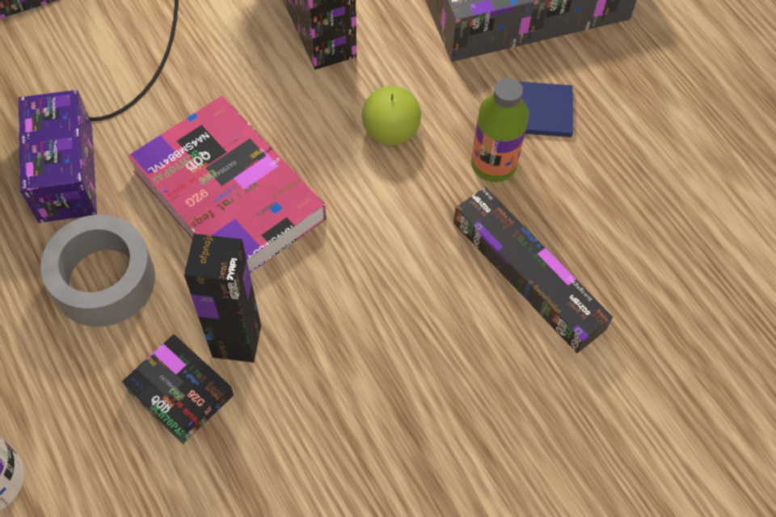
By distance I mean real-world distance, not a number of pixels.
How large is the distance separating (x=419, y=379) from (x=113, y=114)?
49.4 cm

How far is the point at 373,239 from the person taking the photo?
119.6 cm

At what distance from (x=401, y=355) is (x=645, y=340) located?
10.48 inches

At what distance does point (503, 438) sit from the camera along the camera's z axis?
1.090 metres

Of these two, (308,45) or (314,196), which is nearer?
(314,196)

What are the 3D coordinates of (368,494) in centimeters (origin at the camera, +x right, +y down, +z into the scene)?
(-2.0, 23.8, 106.0)

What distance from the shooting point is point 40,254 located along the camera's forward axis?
1.179 m

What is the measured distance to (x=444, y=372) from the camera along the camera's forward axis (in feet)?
3.682

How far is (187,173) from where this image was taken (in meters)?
1.193

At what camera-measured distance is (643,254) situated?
1.193m

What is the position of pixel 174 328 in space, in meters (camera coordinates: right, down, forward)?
(-0.232, 0.076, 1.141)

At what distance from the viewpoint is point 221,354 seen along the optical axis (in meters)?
1.112

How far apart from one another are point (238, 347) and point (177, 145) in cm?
26.8

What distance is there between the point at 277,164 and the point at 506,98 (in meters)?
0.273

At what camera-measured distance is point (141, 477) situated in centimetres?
106.4

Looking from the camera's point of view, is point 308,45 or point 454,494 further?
point 308,45

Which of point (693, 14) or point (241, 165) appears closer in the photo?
point (241, 165)
